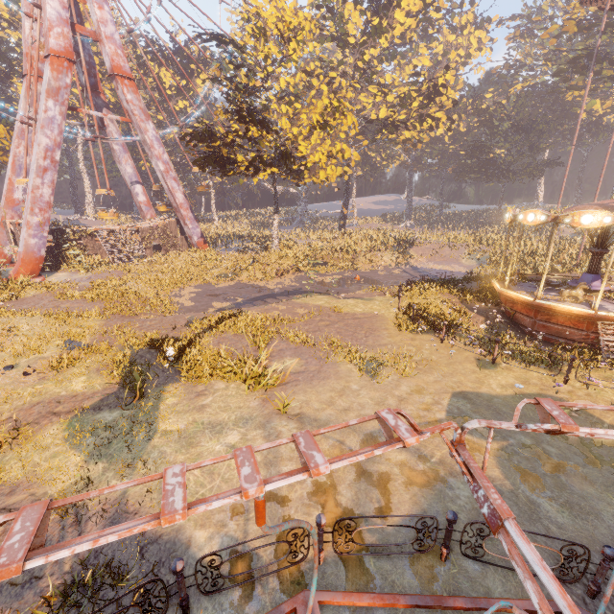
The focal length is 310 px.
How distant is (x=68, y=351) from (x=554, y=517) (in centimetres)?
1473

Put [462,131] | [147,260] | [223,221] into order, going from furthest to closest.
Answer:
[223,221] → [462,131] → [147,260]

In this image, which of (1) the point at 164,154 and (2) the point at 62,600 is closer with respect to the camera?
(2) the point at 62,600

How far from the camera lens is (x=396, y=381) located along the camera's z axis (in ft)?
31.8

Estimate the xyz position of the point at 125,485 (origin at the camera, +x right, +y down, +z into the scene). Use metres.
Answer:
(-0.76, 0.75, 1.29)

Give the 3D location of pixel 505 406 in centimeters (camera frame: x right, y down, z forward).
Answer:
(557, 279, 863)

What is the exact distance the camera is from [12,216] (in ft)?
87.1

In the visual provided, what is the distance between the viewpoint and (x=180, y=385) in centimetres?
940

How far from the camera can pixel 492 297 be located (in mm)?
17188

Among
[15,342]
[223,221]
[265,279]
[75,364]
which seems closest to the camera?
[75,364]

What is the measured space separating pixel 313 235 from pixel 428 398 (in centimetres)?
3544

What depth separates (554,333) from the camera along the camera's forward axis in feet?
44.1

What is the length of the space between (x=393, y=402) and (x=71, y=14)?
1562 inches

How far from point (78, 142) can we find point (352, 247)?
5729cm

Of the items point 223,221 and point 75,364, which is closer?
point 75,364

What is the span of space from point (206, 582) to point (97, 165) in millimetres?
99162

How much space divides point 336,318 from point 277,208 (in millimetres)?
17281

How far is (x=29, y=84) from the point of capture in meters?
24.3

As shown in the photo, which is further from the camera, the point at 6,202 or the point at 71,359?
the point at 6,202

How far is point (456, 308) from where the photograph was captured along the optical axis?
1584 centimetres

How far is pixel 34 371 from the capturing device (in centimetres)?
1000

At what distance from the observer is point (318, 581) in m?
4.63

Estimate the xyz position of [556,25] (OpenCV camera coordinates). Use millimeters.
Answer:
(28187, -31758, 34625)
